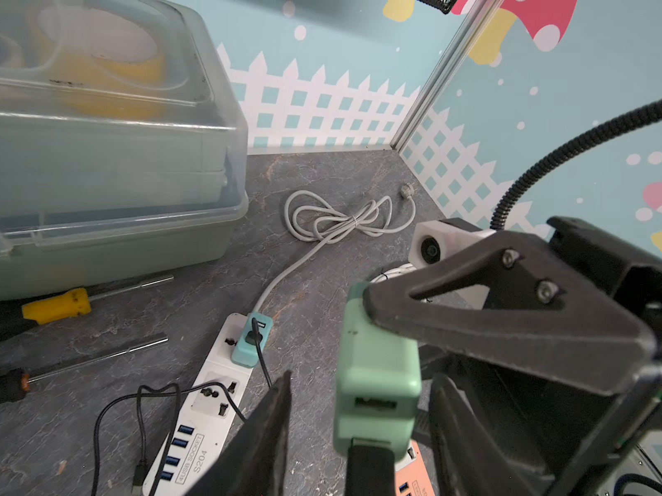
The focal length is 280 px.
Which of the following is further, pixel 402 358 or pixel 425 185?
pixel 425 185

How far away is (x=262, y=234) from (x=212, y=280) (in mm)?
104

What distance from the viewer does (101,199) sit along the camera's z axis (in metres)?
0.24

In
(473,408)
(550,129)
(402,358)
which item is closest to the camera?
(402,358)

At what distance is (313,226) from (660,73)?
609 mm

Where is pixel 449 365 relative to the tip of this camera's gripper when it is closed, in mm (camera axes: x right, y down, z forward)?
(53, 10, 46)

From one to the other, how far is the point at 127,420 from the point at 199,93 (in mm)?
288

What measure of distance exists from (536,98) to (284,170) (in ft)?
1.76

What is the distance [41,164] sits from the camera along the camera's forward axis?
0.21 metres

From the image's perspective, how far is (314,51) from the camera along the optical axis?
0.49 metres

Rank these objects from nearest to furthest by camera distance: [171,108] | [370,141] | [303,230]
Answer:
1. [171,108]
2. [303,230]
3. [370,141]

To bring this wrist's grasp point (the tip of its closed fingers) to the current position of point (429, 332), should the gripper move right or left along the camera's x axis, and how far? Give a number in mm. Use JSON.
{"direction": "right", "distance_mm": 21}

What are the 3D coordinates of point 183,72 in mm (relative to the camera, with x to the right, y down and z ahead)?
(-122, -139, 244)

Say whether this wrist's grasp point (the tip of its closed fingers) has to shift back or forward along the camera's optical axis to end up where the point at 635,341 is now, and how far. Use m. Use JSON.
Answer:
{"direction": "back", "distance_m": 0.029}

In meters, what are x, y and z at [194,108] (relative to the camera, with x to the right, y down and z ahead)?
(-0.106, -0.104, 0.229)

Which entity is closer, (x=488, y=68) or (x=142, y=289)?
(x=142, y=289)

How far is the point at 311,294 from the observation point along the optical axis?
1.408 feet

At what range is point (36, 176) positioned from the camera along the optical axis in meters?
0.21

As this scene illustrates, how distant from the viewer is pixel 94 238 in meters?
0.25

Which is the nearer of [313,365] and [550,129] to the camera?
[313,365]

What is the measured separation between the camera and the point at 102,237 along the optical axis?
25.4 centimetres

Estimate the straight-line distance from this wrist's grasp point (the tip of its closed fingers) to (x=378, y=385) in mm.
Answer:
21

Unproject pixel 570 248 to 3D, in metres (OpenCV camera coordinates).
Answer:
(0.100, 0.000, 0.106)

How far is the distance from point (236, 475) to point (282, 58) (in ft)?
1.80

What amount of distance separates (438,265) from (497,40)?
2.319ft

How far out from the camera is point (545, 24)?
0.49 metres

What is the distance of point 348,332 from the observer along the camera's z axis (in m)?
0.09
